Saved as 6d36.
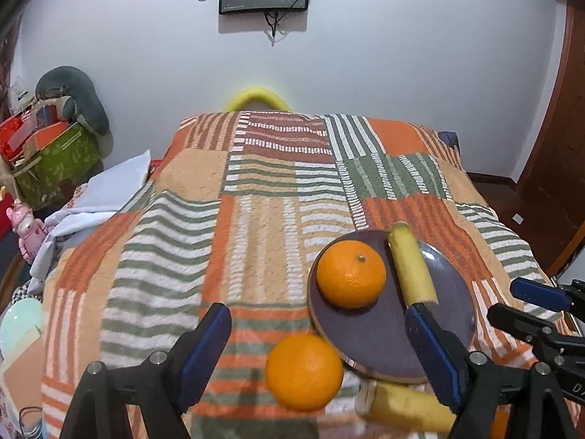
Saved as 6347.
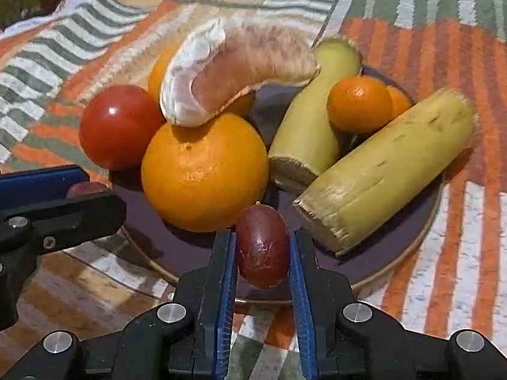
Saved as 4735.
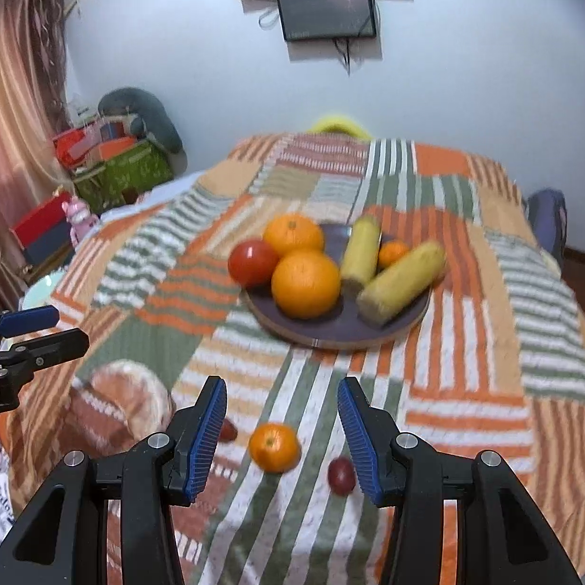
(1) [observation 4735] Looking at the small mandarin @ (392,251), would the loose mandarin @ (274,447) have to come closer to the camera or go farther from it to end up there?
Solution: farther
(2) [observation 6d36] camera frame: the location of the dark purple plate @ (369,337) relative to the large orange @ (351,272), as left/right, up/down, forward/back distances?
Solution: right: 2.1 cm, then down: 6.6 cm, then forward: 0.7 cm
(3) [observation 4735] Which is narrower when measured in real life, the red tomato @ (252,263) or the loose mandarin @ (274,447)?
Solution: the loose mandarin
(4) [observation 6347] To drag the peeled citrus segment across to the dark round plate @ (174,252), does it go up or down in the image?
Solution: down
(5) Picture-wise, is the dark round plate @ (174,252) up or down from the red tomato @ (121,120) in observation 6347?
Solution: down
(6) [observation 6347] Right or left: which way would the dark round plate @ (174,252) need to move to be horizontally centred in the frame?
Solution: right
